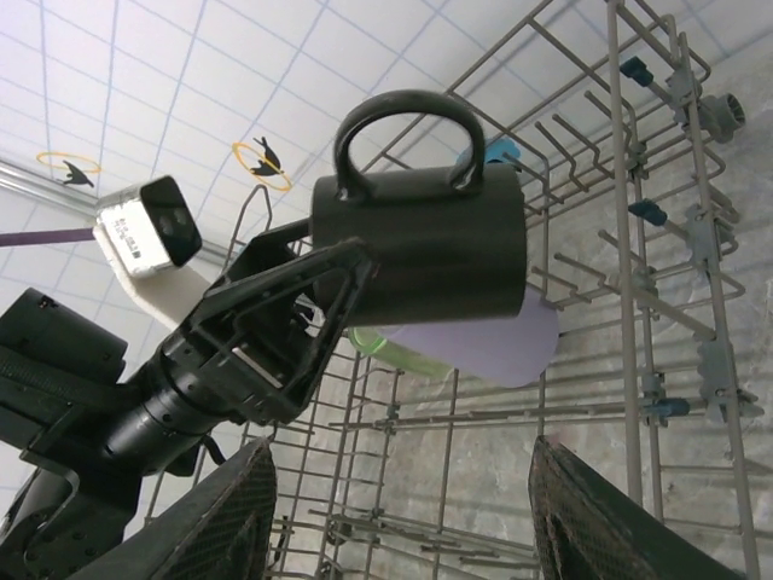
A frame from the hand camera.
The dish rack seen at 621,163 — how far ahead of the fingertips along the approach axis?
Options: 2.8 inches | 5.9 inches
5.9 inches
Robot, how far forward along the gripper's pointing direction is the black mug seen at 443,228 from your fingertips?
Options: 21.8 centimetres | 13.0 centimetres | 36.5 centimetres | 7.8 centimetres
13.0 centimetres
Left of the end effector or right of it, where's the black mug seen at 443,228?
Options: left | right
right
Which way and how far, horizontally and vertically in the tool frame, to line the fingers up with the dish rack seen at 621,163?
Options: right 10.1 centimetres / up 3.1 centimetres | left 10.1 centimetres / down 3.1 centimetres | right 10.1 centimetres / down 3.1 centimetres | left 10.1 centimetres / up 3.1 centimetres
right 10.1 centimetres / up 3.1 centimetres
